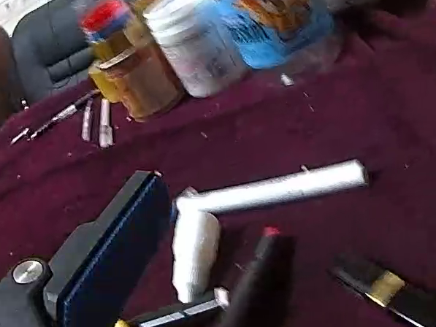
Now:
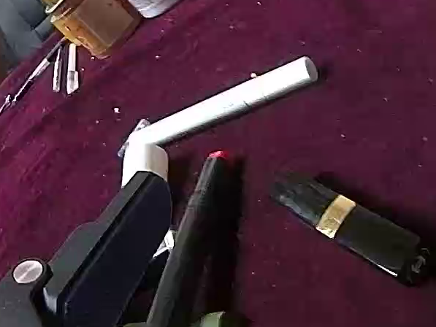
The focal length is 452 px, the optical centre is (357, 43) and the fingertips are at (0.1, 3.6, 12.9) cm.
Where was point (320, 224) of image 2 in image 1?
[373, 293]
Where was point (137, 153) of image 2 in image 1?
[190, 220]
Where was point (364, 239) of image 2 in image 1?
[409, 308]
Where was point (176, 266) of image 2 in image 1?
[236, 316]
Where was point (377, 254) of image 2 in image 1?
[420, 320]
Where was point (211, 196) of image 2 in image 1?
[267, 264]
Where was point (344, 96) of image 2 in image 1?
[391, 200]
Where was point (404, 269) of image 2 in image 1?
out of view
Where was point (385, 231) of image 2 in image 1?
[427, 302]
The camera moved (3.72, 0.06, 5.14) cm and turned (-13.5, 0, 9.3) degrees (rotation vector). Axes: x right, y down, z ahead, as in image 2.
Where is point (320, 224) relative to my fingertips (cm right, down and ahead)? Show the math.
In image 1: (373, 293)
Lens distortion: too large to triangulate
Estimated depth ~ 15.8 cm
Right of the camera ~ -1.3 cm
Down from the camera ~ 6.7 cm
From the fingertips = (right, down, depth) - fingertips = (-1.3, 6.7, 15.8) - (0.1, 3.6, 12.9) = (-1.4, 3.1, 2.9) cm
Between the fingers? no
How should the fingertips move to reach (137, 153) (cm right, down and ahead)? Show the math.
In image 1: (190, 220)
Lens distortion: too large to triangulate
Estimated depth ~ 23.5 cm
Right of the camera ~ -12.8 cm
Down from the camera ~ 6.4 cm
From the fingertips = (right, down, depth) - fingertips = (-12.8, 6.4, 23.5) - (0.1, 3.6, 12.9) = (-12.9, 2.8, 10.6) cm
Between the fingers? no
